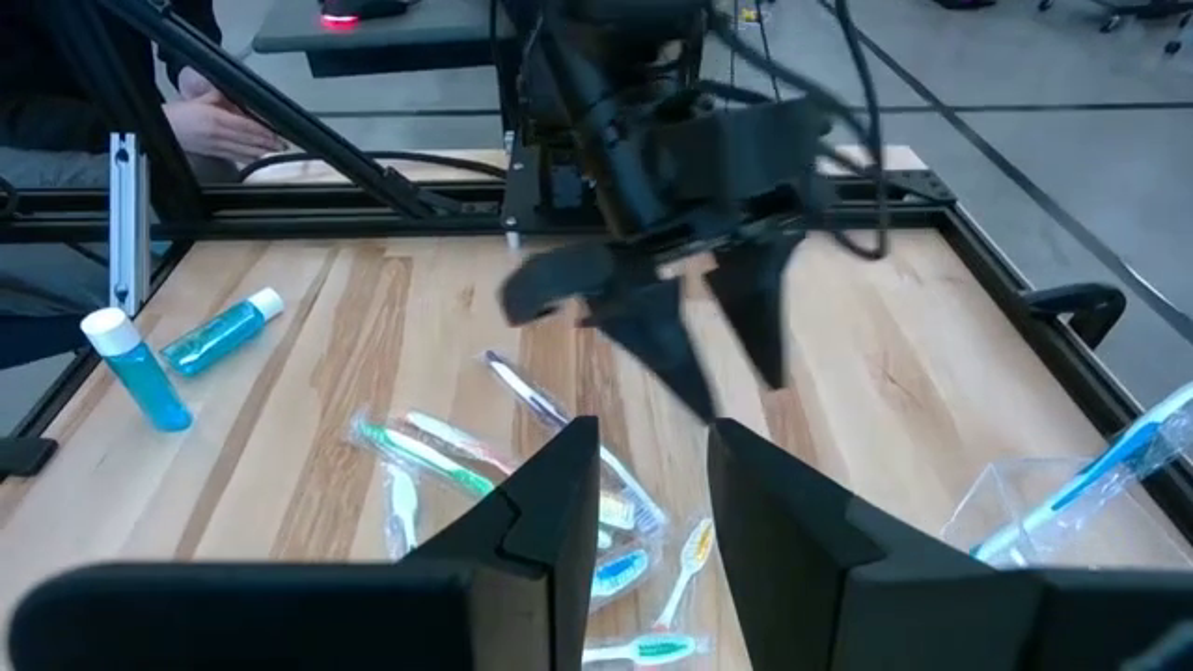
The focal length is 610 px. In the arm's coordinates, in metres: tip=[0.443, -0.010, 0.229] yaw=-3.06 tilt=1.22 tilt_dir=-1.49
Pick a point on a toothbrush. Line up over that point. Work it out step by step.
Toothbrush: at (698, 547)
Spot straight below the gripper: below the picture
Error right in the picture ~ 0.047 m
Error up in the picture ~ 0.114 m
Picture right, in the arm's axes = (cos(yaw), sin(yaw)) = (cos(-3.06), sin(-3.06)) = (-0.997, -0.082)
Picture up, in the arm's axes = (-sin(yaw), cos(yaw)) = (0.082, -0.997)
Move = error right * picture right + error up * picture up = 0.047 * (-0.997, -0.082) + 0.114 * (0.082, -0.997) = (-0.038, -0.118) m
New position = tip + move = (0.443, -0.010) + (-0.038, -0.118) = (0.405, -0.128) m
Distance to move = sqrt((-0.038)**2 + (-0.118)**2) = 0.124 m
Lined up already (within 0.02 m)? 0.124 >= 0.02, so no
